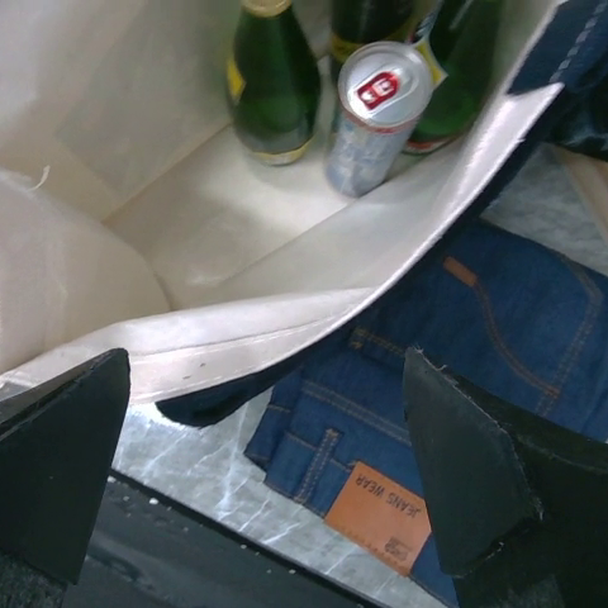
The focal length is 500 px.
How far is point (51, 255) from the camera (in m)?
0.198
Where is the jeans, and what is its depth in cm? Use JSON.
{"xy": [537, 328], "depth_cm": 36.9}
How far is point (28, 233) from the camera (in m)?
0.184
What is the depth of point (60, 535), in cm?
10.4
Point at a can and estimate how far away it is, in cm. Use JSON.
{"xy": [385, 79], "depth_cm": 28.1}
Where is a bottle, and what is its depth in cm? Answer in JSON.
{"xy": [272, 72], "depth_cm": 29.2}
